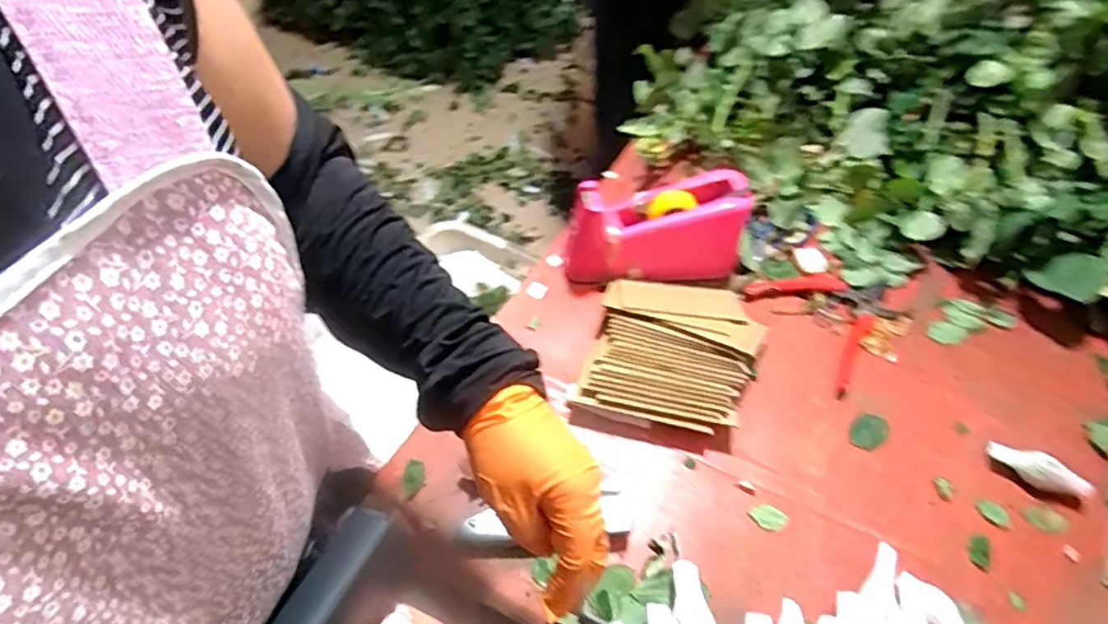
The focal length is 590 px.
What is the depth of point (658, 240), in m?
0.647
